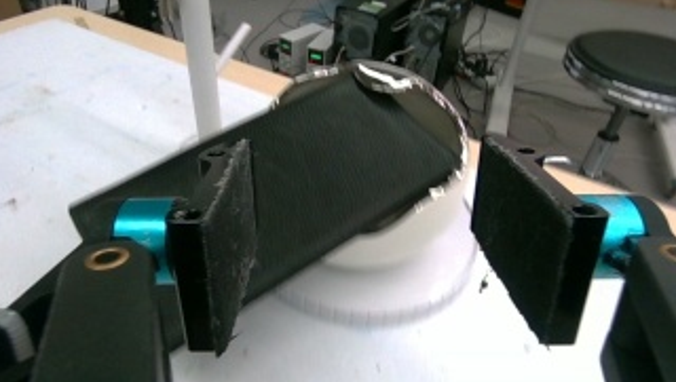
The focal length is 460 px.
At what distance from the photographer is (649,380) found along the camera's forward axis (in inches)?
2.71

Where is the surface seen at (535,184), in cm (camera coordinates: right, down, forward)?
(3.7, -0.1, 8.7)

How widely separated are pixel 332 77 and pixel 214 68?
3.89 inches

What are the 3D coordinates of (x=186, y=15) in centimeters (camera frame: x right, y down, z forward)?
(-10.1, -11.7, 30.5)

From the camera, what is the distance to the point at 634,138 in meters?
1.70

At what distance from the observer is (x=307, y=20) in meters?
2.43

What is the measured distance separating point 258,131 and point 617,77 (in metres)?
0.88

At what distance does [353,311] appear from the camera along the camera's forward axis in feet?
0.91

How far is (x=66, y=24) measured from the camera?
59.8 cm

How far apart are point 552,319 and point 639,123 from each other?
2.05 m

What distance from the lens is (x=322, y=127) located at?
26.4cm

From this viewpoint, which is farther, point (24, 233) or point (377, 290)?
point (24, 233)

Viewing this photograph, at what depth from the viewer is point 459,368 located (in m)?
0.27

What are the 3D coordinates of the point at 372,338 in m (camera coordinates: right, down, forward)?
(0.021, 0.090, 0.277)

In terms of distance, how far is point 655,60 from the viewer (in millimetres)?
940

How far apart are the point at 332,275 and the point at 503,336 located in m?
0.11

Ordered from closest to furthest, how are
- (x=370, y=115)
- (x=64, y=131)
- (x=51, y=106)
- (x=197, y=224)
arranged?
(x=197, y=224) < (x=370, y=115) < (x=64, y=131) < (x=51, y=106)

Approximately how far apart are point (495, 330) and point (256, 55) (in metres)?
1.99

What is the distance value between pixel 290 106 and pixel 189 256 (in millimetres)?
208

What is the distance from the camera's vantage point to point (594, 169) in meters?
1.12

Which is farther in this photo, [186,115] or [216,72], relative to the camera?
[186,115]

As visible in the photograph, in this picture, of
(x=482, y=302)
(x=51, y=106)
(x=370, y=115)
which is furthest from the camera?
(x=51, y=106)

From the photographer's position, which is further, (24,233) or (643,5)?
(643,5)
